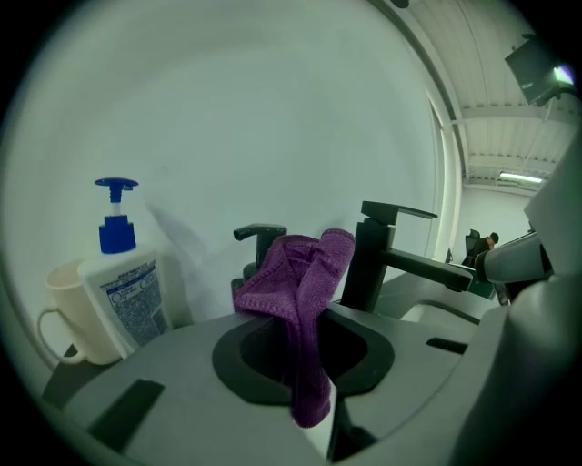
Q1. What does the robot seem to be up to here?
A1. Handling a piece of fabric

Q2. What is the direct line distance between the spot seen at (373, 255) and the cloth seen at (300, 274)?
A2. 11.5 centimetres

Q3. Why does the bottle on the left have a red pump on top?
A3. The pump is blue, not red.

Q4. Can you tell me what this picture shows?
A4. A fisheye view shows a crumpled purple cloth in front of black fixtures, with a pump bottle and a cream mug beside a pale wall.

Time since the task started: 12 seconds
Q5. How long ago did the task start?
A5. 12 seconds ago

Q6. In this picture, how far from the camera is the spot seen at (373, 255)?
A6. 16.0 centimetres

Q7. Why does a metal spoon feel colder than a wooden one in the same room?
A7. Metal conducts heat away from your hand faster than wood does.

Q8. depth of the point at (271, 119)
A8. 13.8 centimetres

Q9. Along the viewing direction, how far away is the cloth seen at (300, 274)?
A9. 9.9 centimetres

